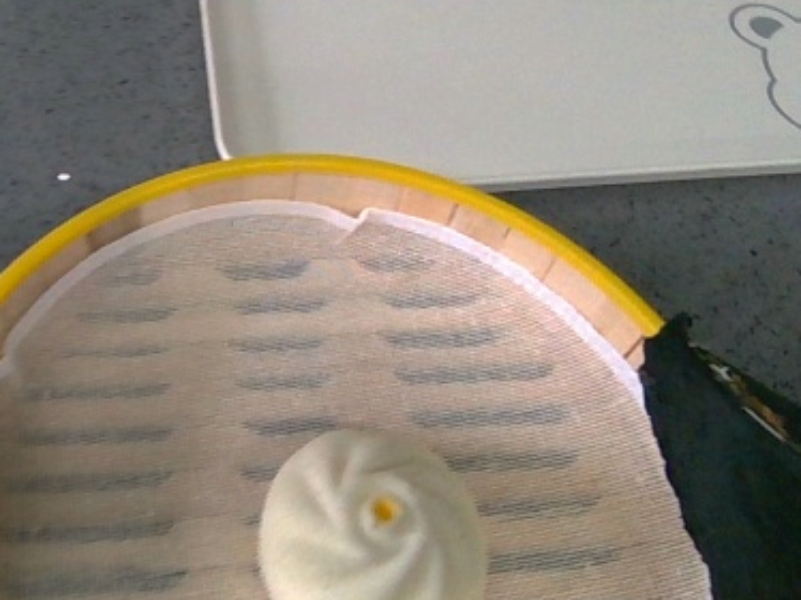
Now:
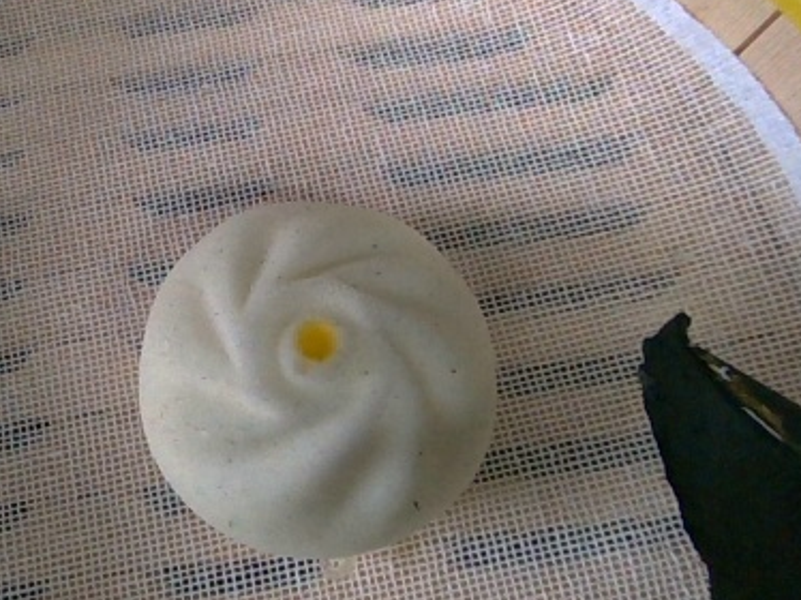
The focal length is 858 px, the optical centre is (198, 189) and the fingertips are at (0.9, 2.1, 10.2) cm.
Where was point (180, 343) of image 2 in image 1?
[295, 511]
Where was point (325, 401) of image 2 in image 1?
[389, 547]
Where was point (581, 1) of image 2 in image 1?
[531, 315]
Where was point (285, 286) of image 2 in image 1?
[364, 476]
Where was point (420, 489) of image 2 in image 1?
out of view
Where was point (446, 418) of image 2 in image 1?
[458, 568]
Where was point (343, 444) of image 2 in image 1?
[400, 576]
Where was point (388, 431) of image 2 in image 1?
[426, 571]
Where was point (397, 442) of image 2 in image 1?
[430, 579]
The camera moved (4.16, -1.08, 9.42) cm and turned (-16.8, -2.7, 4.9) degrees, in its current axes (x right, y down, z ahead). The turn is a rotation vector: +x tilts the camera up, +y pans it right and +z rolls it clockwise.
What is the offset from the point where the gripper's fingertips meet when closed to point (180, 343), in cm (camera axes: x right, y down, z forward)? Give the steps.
In image 1: (295, 511)
Lens distortion: small
Without the rotation = (295, 511) rotated by (16.8, 2.7, -4.9) degrees = (345, 237)
Disparity in x = 345 - 180 = 165 px
Pixels from centre = 345 - 198 = 147 px
Depth = (focal length × move right - pixels from centre × move ahead) / disparity = (858 × 4.16 - 147 × 9.42) / 165 = (3569.28 - 1384.74) / 165 = 2184.54 / 165 = 13.2 cm
Right of the camera = (x - centre x) × depth / focal length = (180 - 198) × 13.2 / 858 = -0.3 cm
Down from the camera = (y - centre y) × depth / focal length = (343 - 189) × 13.2 / 858 = 2.4 cm
From the fingertips = (right, down, depth) - fingertips = (-0.3, 2.4, 13.2) - (0.9, 2.1, 10.2) = (-1.2, 0.3, 3.0) cm
Is that point where the fingertips would close? no
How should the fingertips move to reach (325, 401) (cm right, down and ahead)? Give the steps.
In image 1: (389, 547)
Lens distortion: small
Without the rotation = (389, 547) rotated by (16.8, 2.7, -4.9) degrees = (435, 262)
Disparity in y = 262 - 401 = -139 px
Pixels from centre = 262 - 189 = 73 px
Depth = (focal length × move down - pixels from centre × move ahead) / disparity = (858 × (-1.08) - 73 × 9.42) / (-139) = (-926.64 - 687.66) / (-139) = -1614.3 / (-139) = 11.6 cm
Right of the camera = (x - centre x) × depth / focal length = (325 - 198) × 11.6 / 858 = 1.7 cm
Down from the camera = (y - centre y) × depth / focal length = (401 - 189) × 11.6 / 858 = 2.9 cm
From the fingertips = (right, down, depth) - fingertips = (1.7, 2.9, 11.6) - (0.9, 2.1, 10.2) = (0.8, 0.8, 1.4) cm
Is that point where the fingertips would close? maybe
